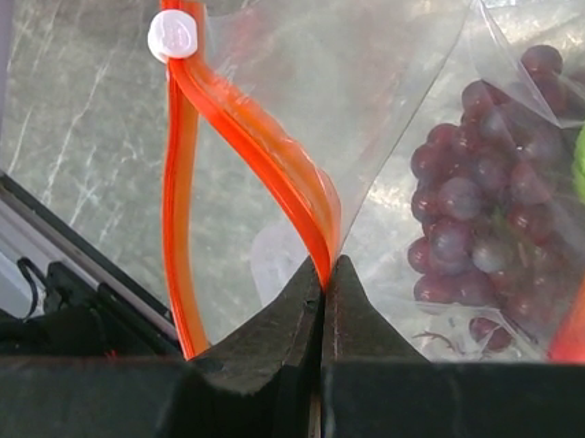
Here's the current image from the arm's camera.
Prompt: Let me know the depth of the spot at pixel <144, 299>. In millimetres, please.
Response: 538 millimetres

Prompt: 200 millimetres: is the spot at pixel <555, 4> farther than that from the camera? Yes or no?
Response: Yes

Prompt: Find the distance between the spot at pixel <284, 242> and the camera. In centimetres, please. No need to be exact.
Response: 41 centimetres

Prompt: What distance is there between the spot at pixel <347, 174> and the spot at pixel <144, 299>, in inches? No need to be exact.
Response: 11 inches

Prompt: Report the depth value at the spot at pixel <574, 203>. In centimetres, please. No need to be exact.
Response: 27 centimetres

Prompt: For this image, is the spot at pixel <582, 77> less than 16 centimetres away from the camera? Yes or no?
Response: No

